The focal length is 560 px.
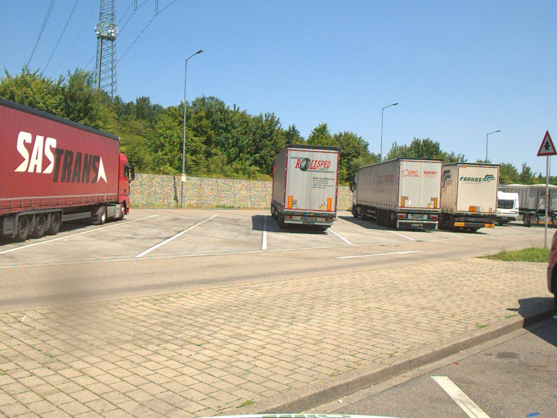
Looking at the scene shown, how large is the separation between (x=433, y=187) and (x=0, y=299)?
1070 inches

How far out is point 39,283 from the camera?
1010 centimetres

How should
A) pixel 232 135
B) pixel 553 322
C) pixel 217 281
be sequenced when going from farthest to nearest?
1. pixel 232 135
2. pixel 217 281
3. pixel 553 322

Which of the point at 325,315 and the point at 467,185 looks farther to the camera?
the point at 467,185

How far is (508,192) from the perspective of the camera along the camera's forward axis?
4527 cm

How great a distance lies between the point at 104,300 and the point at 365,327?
406cm

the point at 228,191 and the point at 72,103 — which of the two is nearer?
the point at 72,103

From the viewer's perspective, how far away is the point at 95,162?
24.3 meters

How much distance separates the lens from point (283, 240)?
74.1ft

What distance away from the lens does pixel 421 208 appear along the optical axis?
32165 mm

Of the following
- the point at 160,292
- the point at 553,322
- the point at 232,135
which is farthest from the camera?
the point at 232,135

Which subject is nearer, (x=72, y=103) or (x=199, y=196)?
(x=72, y=103)

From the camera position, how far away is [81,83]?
44.6 meters

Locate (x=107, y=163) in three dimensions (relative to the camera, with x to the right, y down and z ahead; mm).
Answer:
(-7923, -1998, 25957)

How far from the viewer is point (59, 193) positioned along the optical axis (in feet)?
66.2

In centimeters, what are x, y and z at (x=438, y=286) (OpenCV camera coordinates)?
(281, 130, 988)

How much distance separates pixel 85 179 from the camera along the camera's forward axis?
75.5ft

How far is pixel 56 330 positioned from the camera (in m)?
5.95

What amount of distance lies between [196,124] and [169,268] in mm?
44083

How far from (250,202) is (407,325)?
47.7m

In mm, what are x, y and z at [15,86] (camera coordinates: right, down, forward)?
(-20492, -9113, 43666)

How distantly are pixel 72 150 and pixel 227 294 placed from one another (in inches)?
595

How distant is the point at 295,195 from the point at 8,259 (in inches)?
585
